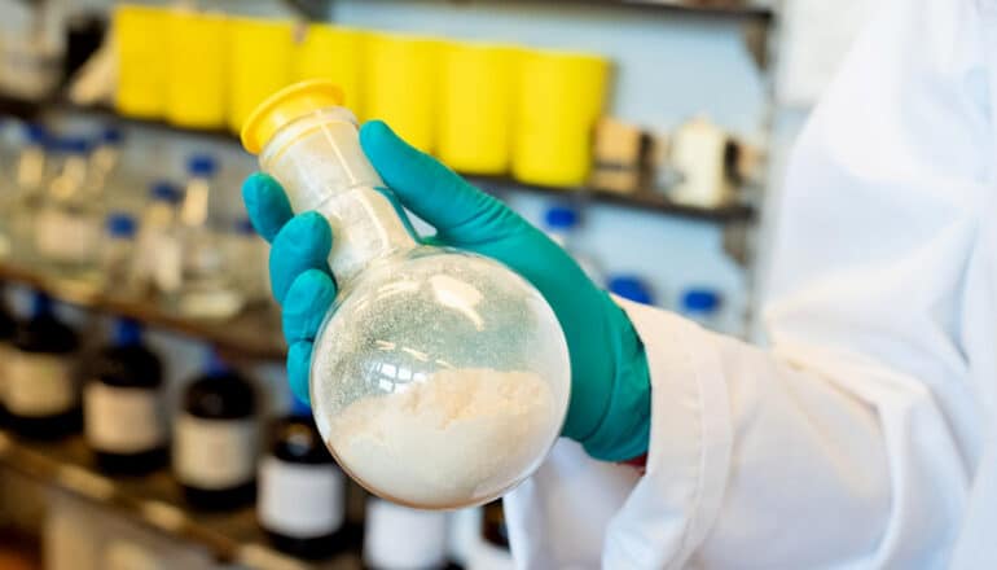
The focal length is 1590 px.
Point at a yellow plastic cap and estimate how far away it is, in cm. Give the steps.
Position in the image: (288, 110)
Opposite edges: (240, 137), (333, 83)
Apparent span = √((333 − 240)² + (137 − 83)²) = 108 px
True span ≈ 3.7 cm
Distance from the camera = focal length × true span / apparent span = 1590 × 3.7 / 108 = 54.5 cm
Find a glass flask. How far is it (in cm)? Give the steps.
Position in the image: (413, 329)
Opposite edges: (281, 92), (503, 492)
Apparent span = √((503 − 281)² + (492 − 92)²) = 457 px
True span ≈ 14.7 cm
Distance from the camera = focal length × true span / apparent span = 1590 × 14.7 / 457 = 51.1 cm
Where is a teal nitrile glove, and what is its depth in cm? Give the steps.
Position in the image: (483, 235)
Opposite edges: (250, 176), (646, 375)
Apparent span = √((646 − 250)² + (375 − 176)²) = 443 px
True span ≈ 16.2 cm
Distance from the camera = focal length × true span / apparent span = 1590 × 16.2 / 443 = 58.1 cm
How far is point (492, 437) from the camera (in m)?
0.50
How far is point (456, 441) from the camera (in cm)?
50.2
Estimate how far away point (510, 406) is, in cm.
50.4
